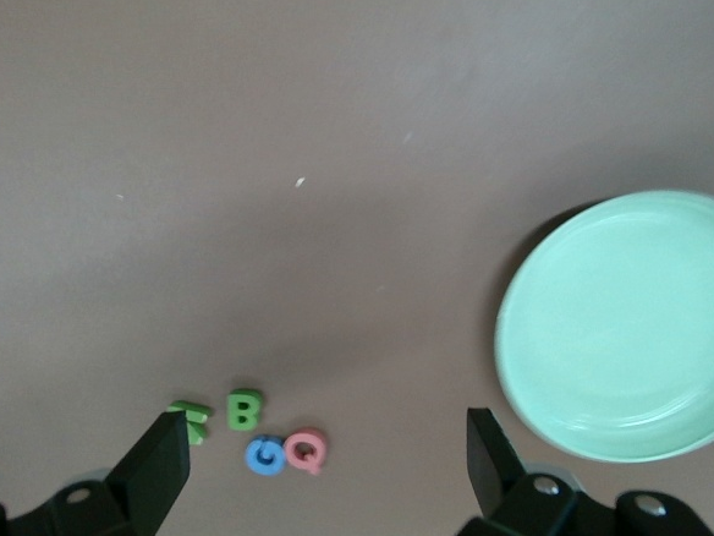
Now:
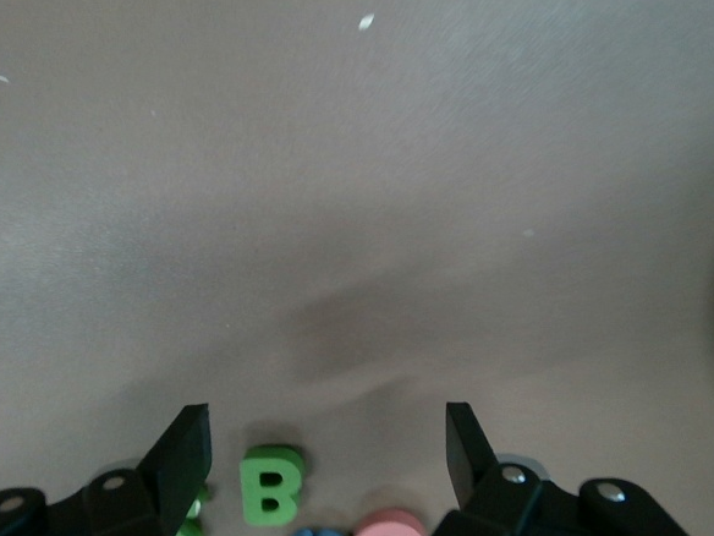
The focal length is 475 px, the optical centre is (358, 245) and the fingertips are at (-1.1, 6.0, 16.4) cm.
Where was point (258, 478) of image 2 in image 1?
[236, 405]
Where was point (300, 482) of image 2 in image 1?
[259, 408]
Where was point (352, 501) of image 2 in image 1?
[288, 421]
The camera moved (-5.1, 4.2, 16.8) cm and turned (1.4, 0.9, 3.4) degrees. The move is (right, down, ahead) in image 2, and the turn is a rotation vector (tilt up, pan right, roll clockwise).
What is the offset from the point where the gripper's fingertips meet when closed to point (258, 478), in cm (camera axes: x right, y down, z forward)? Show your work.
Match in image 1: (236, 405)
Lens distortion: small
Without the rotation = (236, 405) rotated by (-1.4, -0.9, -3.4) degrees = (237, 426)
Disparity in y = 426 − 478 = -52 px
Pixels from centre = 426 − 245 = 181 px
Depth = (focal length × move down − pixels from centre × move ahead) ÷ disparity = (475 × 4.2 − 181 × 16.8) ÷ (-52) = (1995 − 3040.8) ÷ (-52) = -1045.8 ÷ (-52) = 20.1 cm
Right of the camera = (x − centre x) × depth ÷ focal length = (258 − 358) × 20.1 ÷ 475 = -4.2 cm
Down from the camera = (y − centre y) × depth ÷ focal length = (478 − 245) × 20.1 ÷ 475 = 9.9 cm
Offset = (right, down, depth) − fingertips = (-4.2, 9.9, 20.1) − (-1.1, 6.0, 16.4) = (-3.1, 3.9, 3.7) cm
Would the fingertips close on that exact spot? no
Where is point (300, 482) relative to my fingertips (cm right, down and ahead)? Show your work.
Match in image 1: (259, 408)
Lens distortion: small
Without the rotation = (259, 408) rotated by (-1.4, -0.9, -3.4) degrees = (261, 428)
Disparity in y = 428 − 482 = -54 px
Pixels from centre = 428 − 245 = 183 px
Depth = (focal length × move down − pixels from centre × move ahead) ÷ disparity = (475 × 4.2 − 183 × 16.8) ÷ (-54) = (1995 − 3074.4) ÷ (-54) = -1079.4 ÷ (-54) = 20.0 cm
Right of the camera = (x − centre x) × depth ÷ focal length = (300 − 358) × 20.0 ÷ 475 = -2.4 cm
Down from the camera = (y − centre y) × depth ÷ focal length = (482 − 245) × 20.0 ÷ 475 = 10.0 cm
Offset = (right, down, depth) − fingertips = (-2.4, 10.0, 20.0) − (-1.1, 6.0, 16.4) = (-1.3, 4.0, 3.6) cm
Would the fingertips close on that exact spot? no
